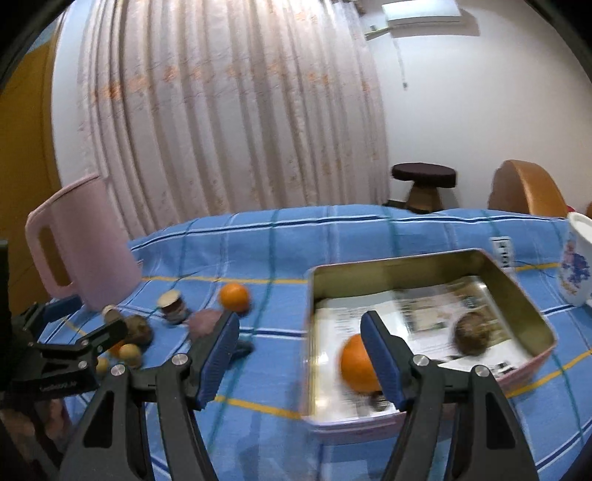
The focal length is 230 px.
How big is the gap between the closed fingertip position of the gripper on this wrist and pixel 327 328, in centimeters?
8.5

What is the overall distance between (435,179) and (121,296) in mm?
1971

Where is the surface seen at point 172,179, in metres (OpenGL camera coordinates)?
(-0.564, 0.339, -0.872)

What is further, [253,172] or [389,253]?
[253,172]

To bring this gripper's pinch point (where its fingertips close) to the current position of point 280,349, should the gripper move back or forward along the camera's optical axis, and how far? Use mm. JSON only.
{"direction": "forward", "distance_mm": 64}

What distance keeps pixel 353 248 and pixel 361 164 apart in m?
1.837

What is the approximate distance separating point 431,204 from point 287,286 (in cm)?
187.5

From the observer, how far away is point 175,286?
0.302 meters

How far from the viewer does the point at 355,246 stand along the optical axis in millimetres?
264

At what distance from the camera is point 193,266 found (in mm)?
321

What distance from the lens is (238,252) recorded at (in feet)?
1.012

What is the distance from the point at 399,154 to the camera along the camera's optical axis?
2.084 m

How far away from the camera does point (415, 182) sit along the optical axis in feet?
5.623

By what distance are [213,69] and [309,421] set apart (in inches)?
52.76

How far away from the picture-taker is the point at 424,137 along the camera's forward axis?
1.820 meters

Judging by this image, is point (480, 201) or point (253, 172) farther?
point (480, 201)

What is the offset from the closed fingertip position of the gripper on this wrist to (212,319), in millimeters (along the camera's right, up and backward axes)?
(-72, -17, -44)

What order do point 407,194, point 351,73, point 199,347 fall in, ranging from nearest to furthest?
1. point 199,347
2. point 351,73
3. point 407,194

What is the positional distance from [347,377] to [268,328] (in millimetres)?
104

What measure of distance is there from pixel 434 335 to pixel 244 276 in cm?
23.3

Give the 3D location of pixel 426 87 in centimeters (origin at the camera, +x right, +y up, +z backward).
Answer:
(125.6, 164.6, -150.1)

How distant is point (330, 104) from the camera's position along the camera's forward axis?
142.3 centimetres

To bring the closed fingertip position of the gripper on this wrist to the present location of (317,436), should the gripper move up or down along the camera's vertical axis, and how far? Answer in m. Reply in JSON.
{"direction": "down", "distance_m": 0.067}

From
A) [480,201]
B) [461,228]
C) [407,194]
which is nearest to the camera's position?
[461,228]

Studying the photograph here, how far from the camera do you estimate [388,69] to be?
1.620 metres

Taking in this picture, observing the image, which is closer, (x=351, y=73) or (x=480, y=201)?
(x=351, y=73)

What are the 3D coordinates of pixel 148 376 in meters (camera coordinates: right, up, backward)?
(-0.057, -0.046, -0.063)
